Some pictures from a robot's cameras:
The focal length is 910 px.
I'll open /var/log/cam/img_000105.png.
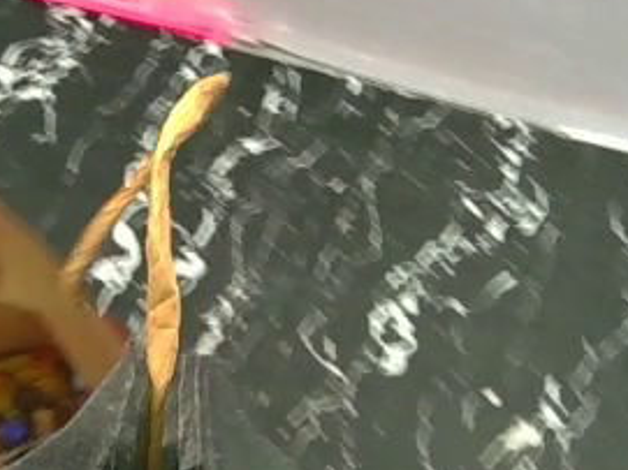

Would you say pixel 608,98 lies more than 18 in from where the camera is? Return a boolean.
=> True
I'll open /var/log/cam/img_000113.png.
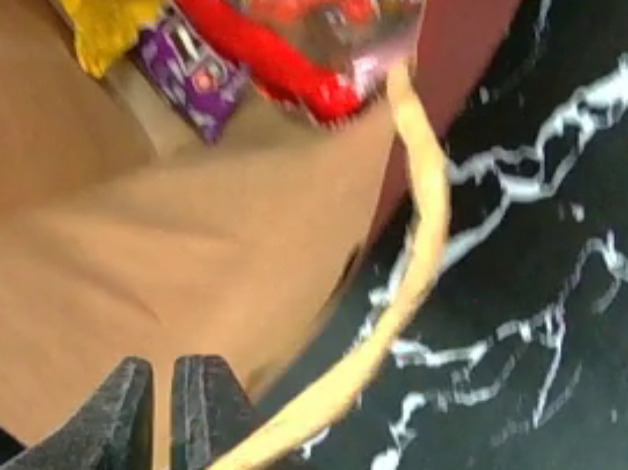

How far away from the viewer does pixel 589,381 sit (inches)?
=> About 12.4 in
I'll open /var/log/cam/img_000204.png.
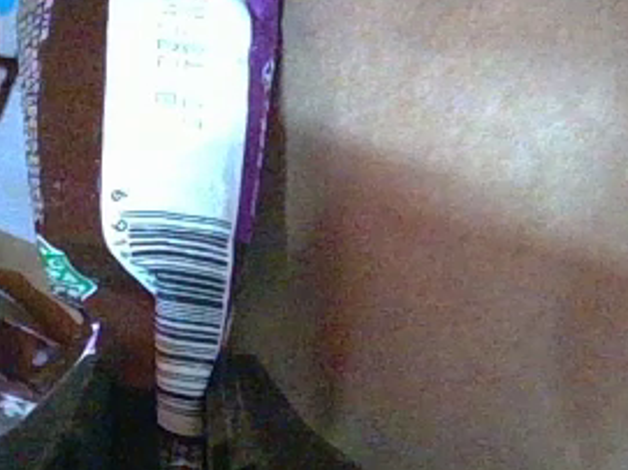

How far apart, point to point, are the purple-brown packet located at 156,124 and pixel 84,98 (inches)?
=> About 0.5 in
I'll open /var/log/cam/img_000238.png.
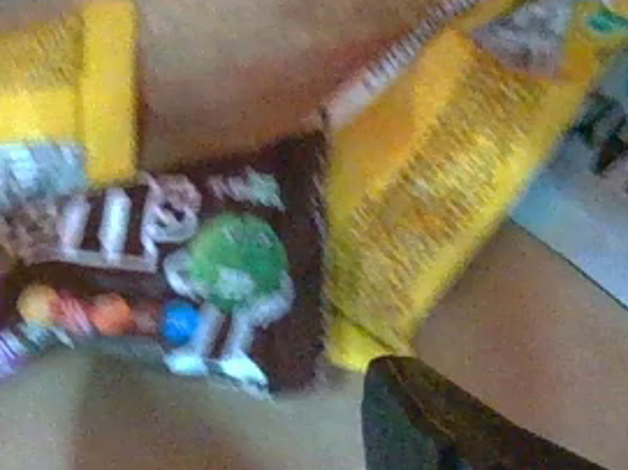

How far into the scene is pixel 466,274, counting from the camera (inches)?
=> About 7.8 in
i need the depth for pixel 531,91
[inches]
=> About 7.3 in
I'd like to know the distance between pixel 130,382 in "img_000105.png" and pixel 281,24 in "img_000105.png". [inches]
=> About 21.6 in
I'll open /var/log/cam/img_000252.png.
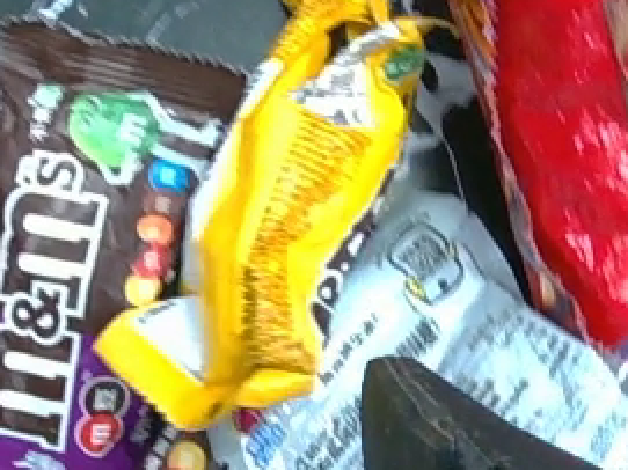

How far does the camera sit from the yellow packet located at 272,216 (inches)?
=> About 7.9 in
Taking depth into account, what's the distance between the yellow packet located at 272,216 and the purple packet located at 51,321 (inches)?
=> About 2.3 in
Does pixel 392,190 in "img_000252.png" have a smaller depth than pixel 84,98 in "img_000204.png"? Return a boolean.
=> False
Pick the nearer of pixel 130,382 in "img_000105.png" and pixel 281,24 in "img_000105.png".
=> Pixel 130,382 in "img_000105.png"
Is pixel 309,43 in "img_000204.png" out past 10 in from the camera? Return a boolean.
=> False
